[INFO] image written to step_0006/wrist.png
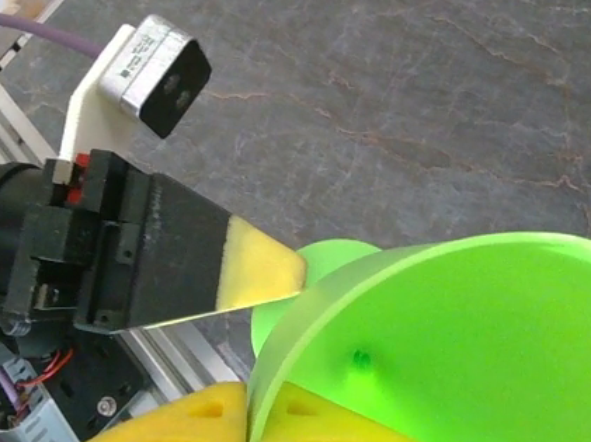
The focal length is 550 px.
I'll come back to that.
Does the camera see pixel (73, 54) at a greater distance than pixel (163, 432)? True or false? True.
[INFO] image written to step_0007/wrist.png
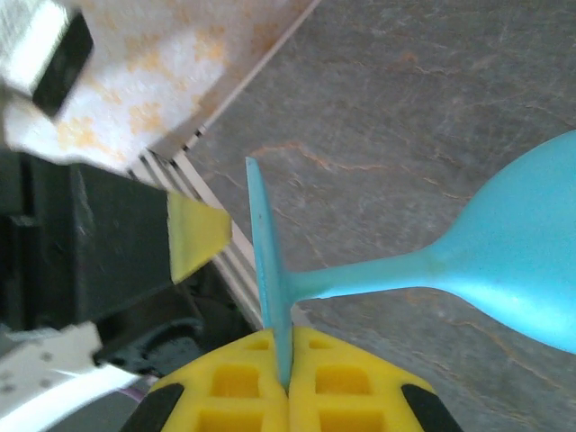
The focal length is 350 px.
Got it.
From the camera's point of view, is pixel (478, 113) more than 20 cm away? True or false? True.
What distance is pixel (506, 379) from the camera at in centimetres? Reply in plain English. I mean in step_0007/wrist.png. It's roughly 26.0 cm from the lens.
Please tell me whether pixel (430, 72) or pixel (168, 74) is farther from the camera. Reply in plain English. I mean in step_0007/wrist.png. That would be pixel (168, 74).
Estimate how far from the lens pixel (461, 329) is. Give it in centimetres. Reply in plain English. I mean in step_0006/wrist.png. 12.8 cm.
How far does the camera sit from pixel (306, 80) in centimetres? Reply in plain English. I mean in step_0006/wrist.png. It's 41.6 cm away.
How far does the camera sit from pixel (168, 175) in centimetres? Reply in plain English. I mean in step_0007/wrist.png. Roughly 51.9 cm from the viewpoint.
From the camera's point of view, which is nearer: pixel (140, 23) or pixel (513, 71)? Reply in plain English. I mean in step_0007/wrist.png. Pixel (513, 71) is nearer the lens.
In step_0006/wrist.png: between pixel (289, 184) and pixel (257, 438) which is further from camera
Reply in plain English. The farther one is pixel (289, 184).
